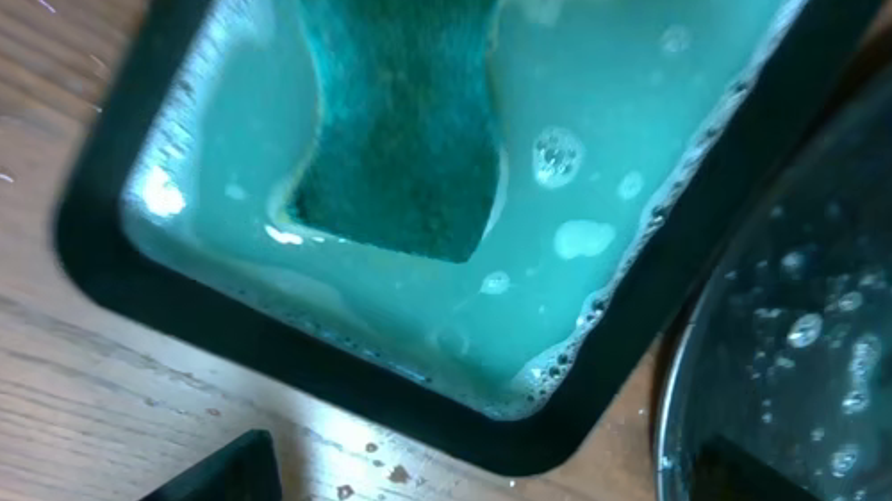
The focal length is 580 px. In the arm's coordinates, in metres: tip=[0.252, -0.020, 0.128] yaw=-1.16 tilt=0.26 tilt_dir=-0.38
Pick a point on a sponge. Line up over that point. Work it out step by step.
Sponge: pixel (402, 98)
Going straight down, the gripper lands at: (418, 256)
Offset right in the image ≈ -0.006 m
Offset up in the image ≈ 0.057 m
Image right, in the arm's axes = (cos(yaw), sin(yaw)) = (cos(-1.16), sin(-1.16)) = (0.399, -0.917)
Image up, in the arm's axes = (-sin(yaw), cos(yaw)) = (0.917, 0.399)
Move = offset right × image right + offset up × image up = -0.006 × (0.399, -0.917) + 0.057 × (0.917, 0.399) = (0.050, 0.028) m
New position = tip + move = (0.252, -0.020) + (0.050, 0.028) = (0.302, 0.008) m
Distance to move = √(0.050² + 0.028²) = 0.057 m
Lined up before moving (within 0.02 m)? 0.057 ≥ 0.02, so no
